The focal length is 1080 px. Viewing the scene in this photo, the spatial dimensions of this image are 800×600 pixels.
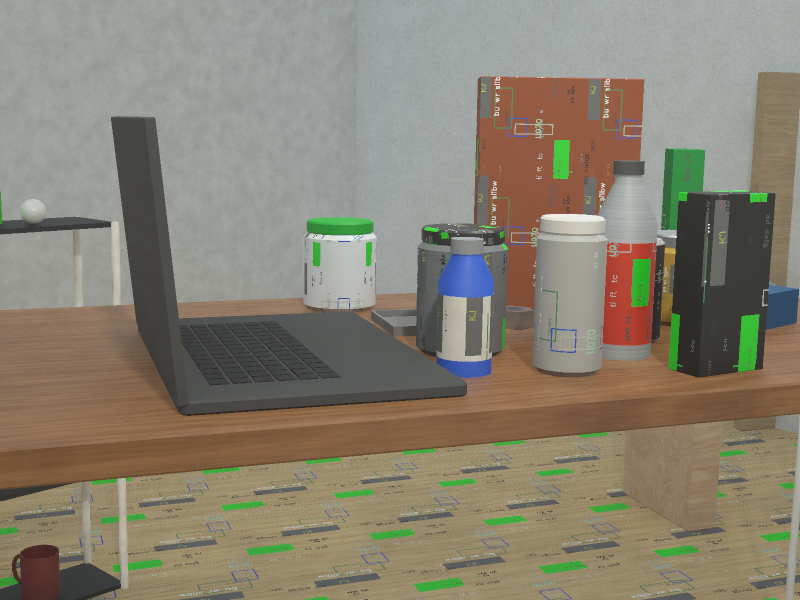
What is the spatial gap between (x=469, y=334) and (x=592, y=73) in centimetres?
382.7

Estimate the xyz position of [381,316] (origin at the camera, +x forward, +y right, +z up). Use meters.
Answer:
(1.218, -0.021, -0.019)

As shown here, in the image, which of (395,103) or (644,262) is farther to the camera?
(395,103)

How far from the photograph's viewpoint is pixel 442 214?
5.273 metres

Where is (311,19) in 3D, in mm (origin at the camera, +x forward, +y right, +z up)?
(5323, -437, 1384)

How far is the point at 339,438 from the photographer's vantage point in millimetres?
834

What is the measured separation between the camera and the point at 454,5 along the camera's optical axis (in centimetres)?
508.0

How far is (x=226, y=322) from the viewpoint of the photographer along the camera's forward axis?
45.66 inches

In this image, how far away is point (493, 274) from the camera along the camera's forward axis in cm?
104.4

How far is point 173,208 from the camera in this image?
4887 mm

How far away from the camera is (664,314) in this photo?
1.243m

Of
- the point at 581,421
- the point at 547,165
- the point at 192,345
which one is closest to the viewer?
the point at 581,421

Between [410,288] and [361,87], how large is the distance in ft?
3.521

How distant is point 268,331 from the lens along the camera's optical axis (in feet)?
3.658

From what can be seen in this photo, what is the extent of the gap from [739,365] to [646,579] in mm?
1899

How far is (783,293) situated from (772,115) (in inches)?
115.12

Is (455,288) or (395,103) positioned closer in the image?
(455,288)

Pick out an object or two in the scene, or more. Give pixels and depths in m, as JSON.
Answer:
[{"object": "bottle", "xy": [465, 311], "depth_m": 0.969}, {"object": "box", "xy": [721, 282], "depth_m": 0.990}]
